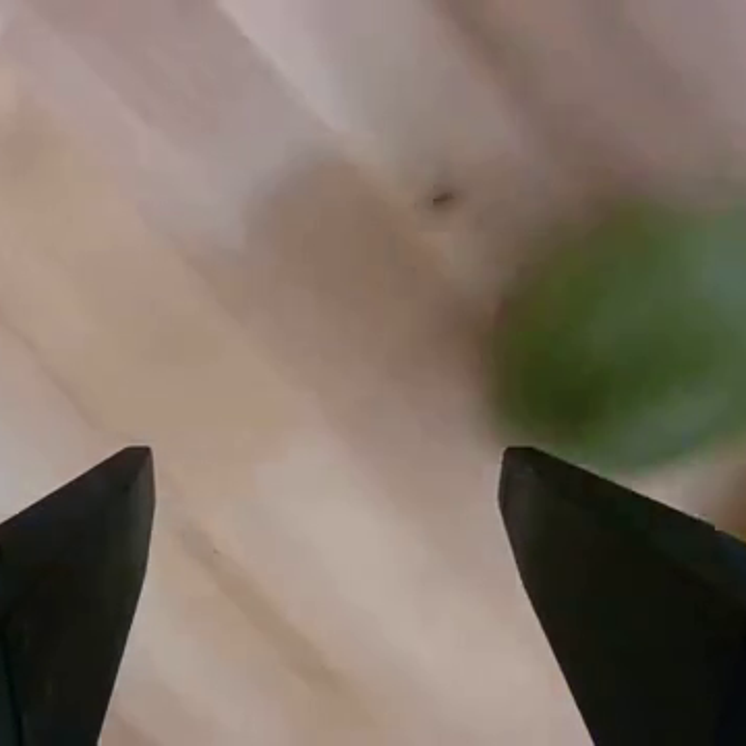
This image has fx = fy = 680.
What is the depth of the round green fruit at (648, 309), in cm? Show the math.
Physical size ≈ 5.8 cm
Opposite edges: (611, 212), (702, 452)
Apparent size = √((702 - 611)² + (452 - 212)²) = 257 px
Depth = focal length · physical size / apparent size = 680 · 5.8 / 257 = 15.3 cm
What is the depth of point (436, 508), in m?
0.166
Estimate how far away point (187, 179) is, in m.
0.153
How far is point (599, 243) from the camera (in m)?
0.142
